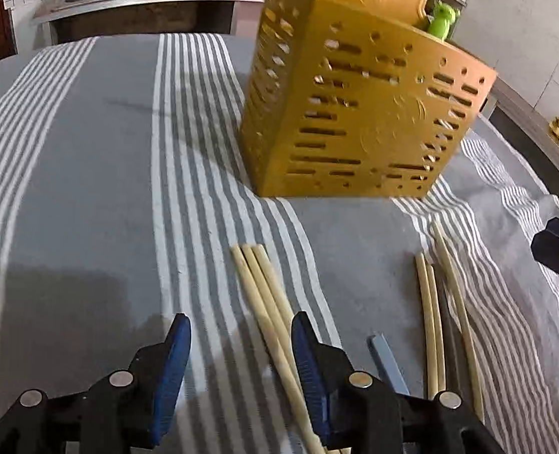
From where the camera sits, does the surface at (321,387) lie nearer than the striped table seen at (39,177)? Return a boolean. True
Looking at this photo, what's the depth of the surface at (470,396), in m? 0.144
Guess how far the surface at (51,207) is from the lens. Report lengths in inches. 6.0
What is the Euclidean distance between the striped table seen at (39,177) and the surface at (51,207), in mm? 35
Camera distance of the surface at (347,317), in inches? 6.3
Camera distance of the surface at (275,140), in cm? 17.0
